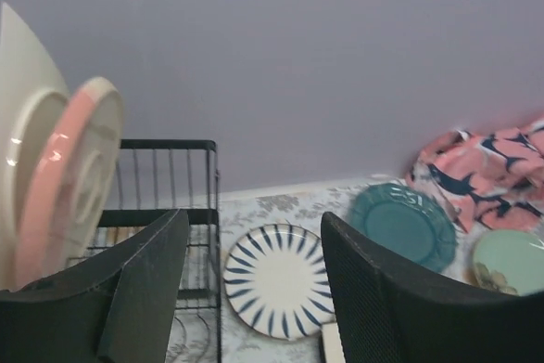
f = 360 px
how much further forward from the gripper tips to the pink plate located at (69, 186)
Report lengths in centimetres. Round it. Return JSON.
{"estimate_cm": 9}
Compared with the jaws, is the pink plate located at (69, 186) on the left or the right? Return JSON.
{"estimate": "left"}
